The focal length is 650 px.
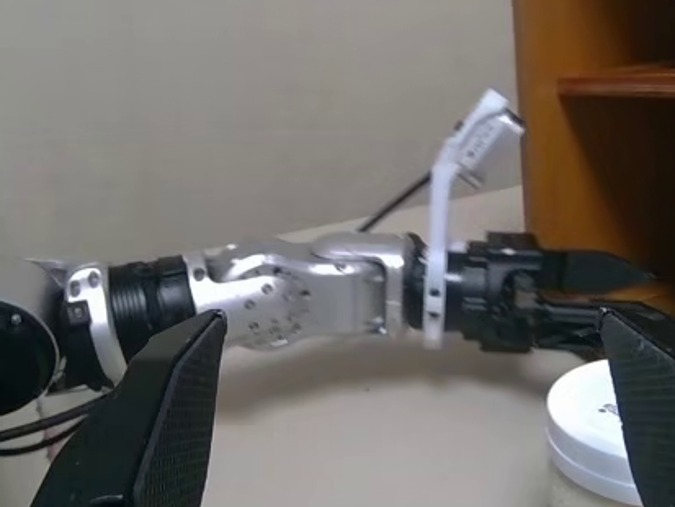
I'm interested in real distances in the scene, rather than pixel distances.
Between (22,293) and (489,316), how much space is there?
0.740 ft

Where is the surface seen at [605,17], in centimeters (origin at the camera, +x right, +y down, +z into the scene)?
(15.4, -13.5, 36.9)

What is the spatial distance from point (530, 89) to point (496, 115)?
0.078 meters

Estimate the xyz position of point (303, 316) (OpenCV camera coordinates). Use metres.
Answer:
(-0.018, 0.034, 0.339)

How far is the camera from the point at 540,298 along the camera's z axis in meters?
0.323

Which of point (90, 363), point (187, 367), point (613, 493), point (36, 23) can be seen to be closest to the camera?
point (187, 367)

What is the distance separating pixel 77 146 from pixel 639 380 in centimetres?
98.0

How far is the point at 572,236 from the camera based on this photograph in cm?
39.6

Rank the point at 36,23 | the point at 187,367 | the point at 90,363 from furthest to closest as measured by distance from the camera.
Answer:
the point at 36,23 → the point at 90,363 → the point at 187,367

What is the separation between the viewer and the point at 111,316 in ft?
1.050

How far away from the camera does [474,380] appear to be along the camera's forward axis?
1.268 ft

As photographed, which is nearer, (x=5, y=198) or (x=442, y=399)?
(x=442, y=399)

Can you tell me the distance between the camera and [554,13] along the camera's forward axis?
36.2 centimetres

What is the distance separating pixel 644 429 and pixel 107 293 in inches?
11.19

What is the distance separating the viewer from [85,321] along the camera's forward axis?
31.8 centimetres

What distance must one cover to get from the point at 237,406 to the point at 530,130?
0.793ft

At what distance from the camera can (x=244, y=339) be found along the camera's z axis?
0.338 meters

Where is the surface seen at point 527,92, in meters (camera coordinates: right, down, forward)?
(0.109, -0.093, 0.372)

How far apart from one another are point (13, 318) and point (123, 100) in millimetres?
728

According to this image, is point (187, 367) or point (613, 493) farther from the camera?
point (613, 493)

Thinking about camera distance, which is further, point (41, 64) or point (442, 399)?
point (41, 64)

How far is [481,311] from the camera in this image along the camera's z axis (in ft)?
1.060

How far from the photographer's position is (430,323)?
330 mm
